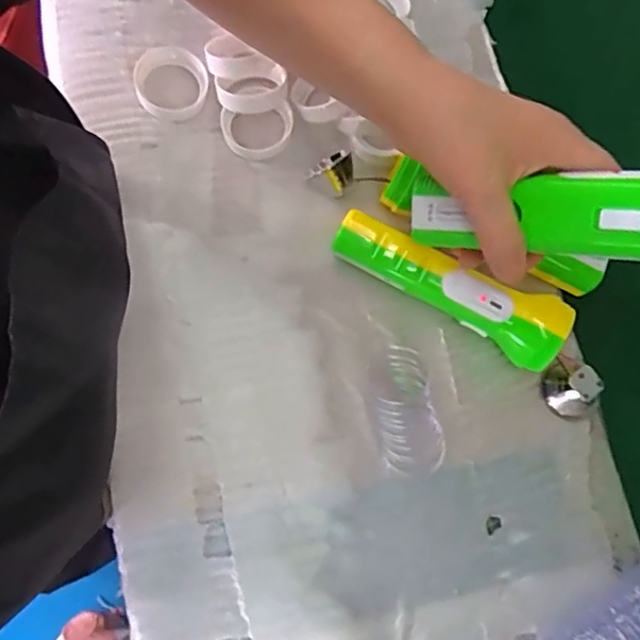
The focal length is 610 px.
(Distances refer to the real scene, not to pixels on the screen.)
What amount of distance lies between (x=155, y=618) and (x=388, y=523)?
16.0 centimetres

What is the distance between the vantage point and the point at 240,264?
43.1 cm

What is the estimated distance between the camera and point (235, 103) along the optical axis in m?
0.428

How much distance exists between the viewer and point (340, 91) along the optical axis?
1.093ft

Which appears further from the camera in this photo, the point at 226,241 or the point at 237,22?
the point at 226,241

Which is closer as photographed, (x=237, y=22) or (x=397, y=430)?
(x=237, y=22)

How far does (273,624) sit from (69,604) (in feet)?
2.419

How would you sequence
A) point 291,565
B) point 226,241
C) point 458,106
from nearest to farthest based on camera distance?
1. point 458,106
2. point 291,565
3. point 226,241

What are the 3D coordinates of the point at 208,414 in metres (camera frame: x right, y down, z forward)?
(-0.074, 0.063, 0.404)

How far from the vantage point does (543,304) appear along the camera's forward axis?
39.9 cm

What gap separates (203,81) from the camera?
1.448 feet

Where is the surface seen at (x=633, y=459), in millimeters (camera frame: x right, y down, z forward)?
(277, 124, 544)

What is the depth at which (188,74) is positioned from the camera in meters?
0.441

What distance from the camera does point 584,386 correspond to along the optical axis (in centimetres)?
40.7

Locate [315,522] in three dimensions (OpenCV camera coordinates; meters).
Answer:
(-0.003, 0.133, 0.398)

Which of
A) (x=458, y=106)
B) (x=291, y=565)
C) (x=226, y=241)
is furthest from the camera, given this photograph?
(x=226, y=241)

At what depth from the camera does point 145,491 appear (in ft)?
1.291

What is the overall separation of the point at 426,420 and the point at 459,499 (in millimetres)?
56

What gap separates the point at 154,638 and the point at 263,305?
0.225m

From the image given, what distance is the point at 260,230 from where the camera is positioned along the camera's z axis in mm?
435

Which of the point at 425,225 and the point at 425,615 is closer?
the point at 425,225

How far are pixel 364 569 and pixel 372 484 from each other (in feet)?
0.177

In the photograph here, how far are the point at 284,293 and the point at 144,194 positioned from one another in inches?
4.71
